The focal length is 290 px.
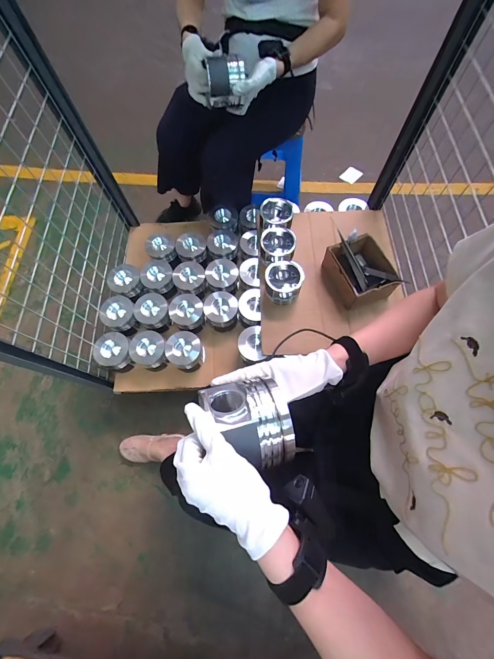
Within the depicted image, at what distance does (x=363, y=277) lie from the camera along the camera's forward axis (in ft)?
2.96

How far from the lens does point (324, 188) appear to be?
148.8 centimetres

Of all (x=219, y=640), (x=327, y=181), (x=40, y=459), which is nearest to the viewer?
(x=219, y=640)

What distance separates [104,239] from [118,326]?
1.021ft

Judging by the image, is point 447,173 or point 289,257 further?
point 289,257

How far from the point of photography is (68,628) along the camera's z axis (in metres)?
0.90

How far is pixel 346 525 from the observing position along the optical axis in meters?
0.45

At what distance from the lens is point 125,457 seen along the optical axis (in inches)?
41.48

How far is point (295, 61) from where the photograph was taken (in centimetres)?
79.0

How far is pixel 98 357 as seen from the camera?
0.91 metres

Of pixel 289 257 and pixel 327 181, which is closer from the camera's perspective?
pixel 289 257

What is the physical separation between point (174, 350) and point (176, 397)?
328 mm

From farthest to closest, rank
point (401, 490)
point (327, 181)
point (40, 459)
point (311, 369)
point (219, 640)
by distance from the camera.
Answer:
point (327, 181), point (40, 459), point (219, 640), point (311, 369), point (401, 490)

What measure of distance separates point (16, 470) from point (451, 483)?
4.559ft

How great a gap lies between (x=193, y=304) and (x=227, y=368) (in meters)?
0.25

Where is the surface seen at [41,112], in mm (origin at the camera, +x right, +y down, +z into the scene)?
(-496, -523, 695)

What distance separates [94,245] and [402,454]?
992 mm

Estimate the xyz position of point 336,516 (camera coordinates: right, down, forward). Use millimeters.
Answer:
(141, 294, 453)

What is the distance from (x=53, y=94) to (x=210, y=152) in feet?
1.62

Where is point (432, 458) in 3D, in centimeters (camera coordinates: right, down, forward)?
(17.9, 12.5, 27.8)

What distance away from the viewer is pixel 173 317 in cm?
91.8

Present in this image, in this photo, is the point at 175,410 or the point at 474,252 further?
the point at 175,410

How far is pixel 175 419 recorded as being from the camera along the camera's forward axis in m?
1.11
